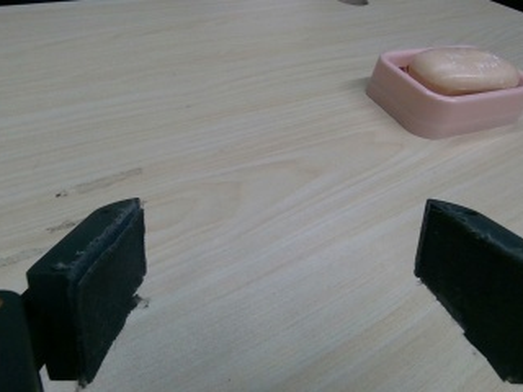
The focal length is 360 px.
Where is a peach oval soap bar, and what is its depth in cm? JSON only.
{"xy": [458, 71], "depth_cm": 27.4}
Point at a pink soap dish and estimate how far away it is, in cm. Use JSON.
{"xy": [437, 116], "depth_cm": 27.0}
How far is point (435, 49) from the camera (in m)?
0.295
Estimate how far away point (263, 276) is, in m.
0.180
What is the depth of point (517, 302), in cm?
6.6
